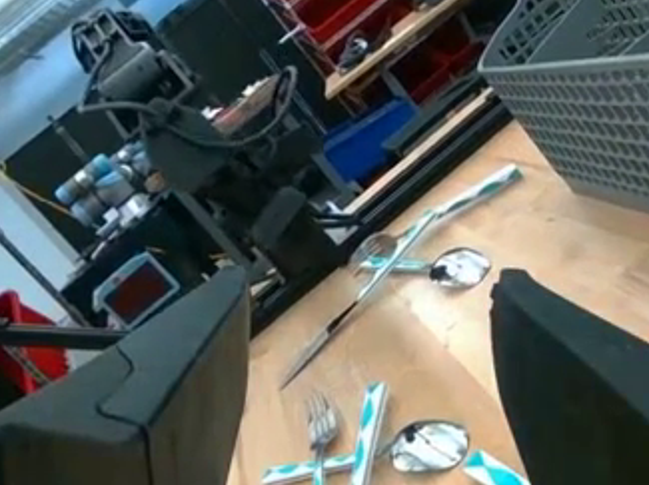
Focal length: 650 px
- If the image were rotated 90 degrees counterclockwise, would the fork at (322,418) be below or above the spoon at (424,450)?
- below
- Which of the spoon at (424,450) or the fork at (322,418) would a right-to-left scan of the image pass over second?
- the fork
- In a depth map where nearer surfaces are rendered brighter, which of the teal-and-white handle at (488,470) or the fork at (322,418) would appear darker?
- the fork
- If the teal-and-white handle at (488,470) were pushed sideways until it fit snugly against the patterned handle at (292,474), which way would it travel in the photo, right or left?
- left
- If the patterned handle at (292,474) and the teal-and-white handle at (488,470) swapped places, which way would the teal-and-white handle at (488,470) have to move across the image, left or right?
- left
